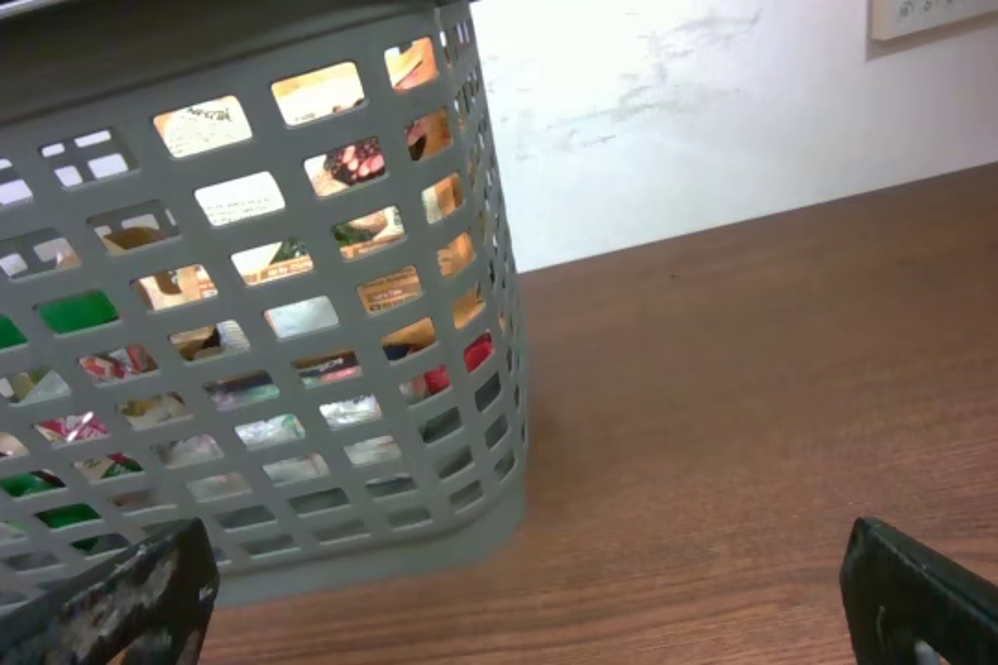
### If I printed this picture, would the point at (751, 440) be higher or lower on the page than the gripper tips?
Higher

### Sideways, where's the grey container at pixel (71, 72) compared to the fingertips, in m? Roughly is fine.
Left 0.13 m

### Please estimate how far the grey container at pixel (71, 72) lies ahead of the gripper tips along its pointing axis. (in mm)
111 mm

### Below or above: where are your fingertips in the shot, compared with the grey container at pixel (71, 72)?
Below

